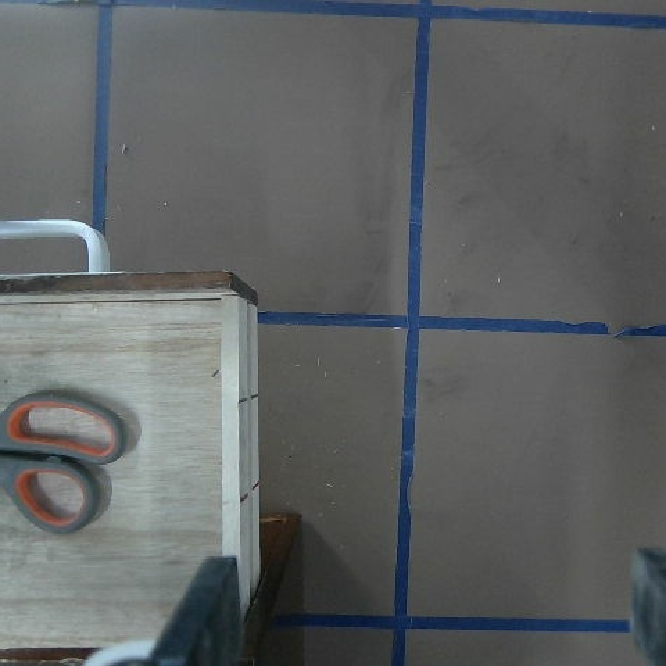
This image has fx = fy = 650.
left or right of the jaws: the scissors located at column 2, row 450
left
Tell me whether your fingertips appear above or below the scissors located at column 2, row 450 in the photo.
below
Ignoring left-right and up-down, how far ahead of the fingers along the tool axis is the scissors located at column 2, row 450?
0.206 metres
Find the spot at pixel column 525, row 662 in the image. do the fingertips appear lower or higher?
higher
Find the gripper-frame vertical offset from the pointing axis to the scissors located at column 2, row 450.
down 0.031 metres
